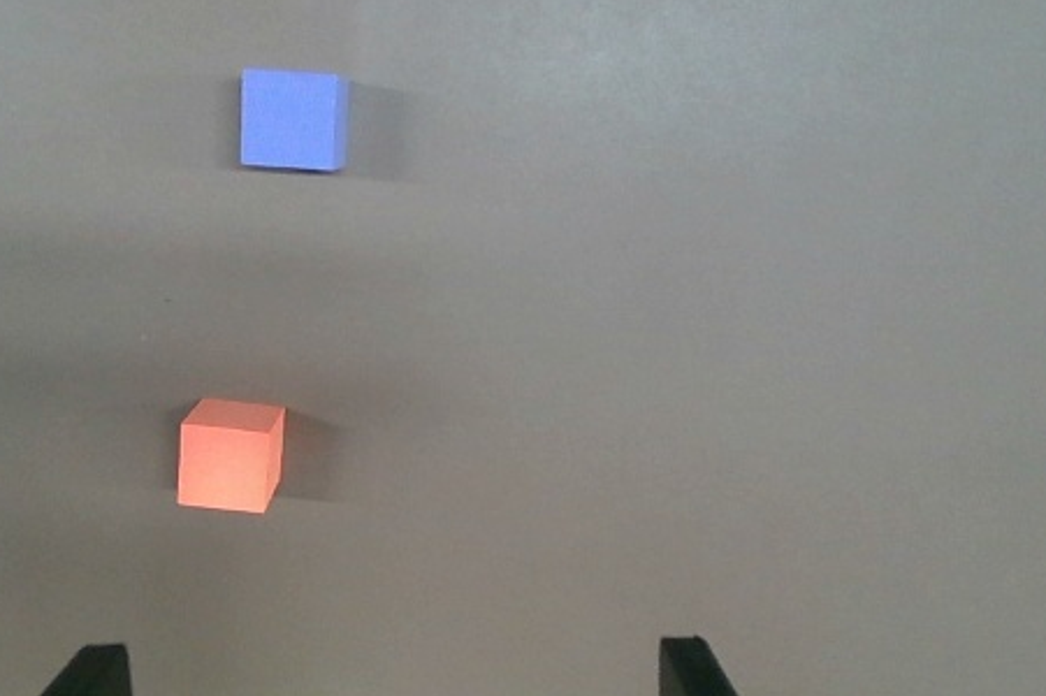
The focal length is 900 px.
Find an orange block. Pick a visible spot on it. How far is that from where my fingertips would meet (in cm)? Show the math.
Where the fingertips would meet: at (396, 655), depth: about 16.4 cm
Orange block: at (230, 439), depth: about 61.7 cm
Forward = object depth - fingertip depth = 61.7 - 16.4 = 45.3 cm
Right of the fingertips: about -14.4 cm
Down from the fingertips: about 1.7 cm
Total distance = sqrt(forward^2 + right^2 + down^2) = sqrt(45.3^2 + (-14.4)^2 + 1.7^2) = 47.6 cm
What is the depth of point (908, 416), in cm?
66.3
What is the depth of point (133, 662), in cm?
72.6
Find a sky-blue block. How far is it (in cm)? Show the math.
Pixel: (293, 110)
Opposite edges: (243, 118), (347, 122)
Span in pixels = sqrt((347 - 243)^2 + (122 - 118)^2) = 104 px
Real span: about 6.6 cm
Distance = focal length * real span / span in pixels = 900 * 6.6 / 104 = 57.1 cm
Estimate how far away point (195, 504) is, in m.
0.628
